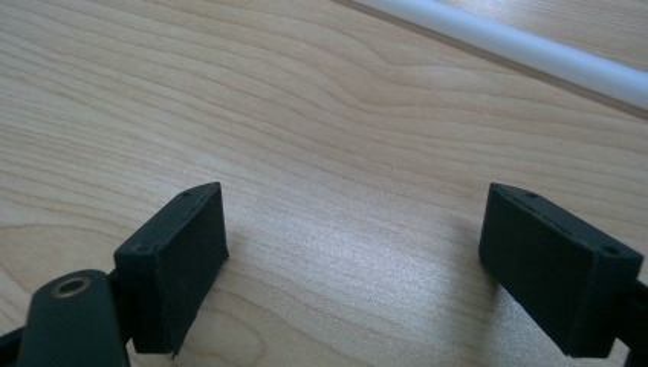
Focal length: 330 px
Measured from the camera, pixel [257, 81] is 0.14 meters away.
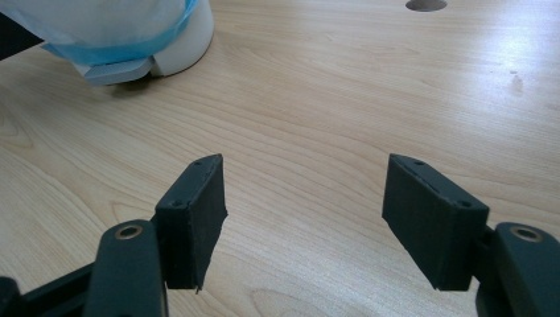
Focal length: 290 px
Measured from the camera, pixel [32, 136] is 0.29 meters away.
